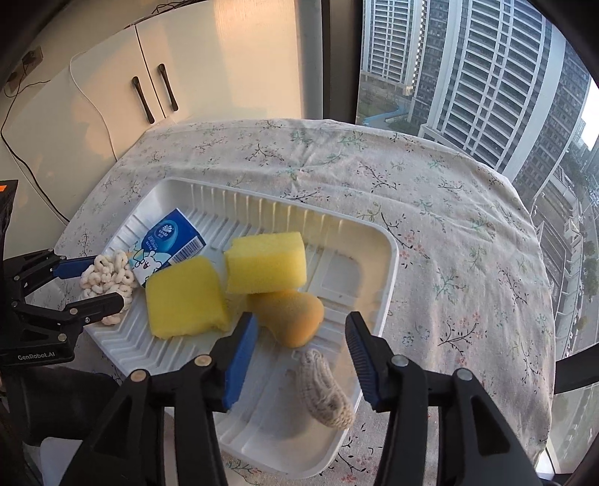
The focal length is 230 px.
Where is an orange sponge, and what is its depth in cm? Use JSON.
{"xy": [288, 318], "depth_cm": 14.0}
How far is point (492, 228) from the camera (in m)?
0.21
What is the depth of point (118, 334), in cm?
16.7
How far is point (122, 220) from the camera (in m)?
0.25
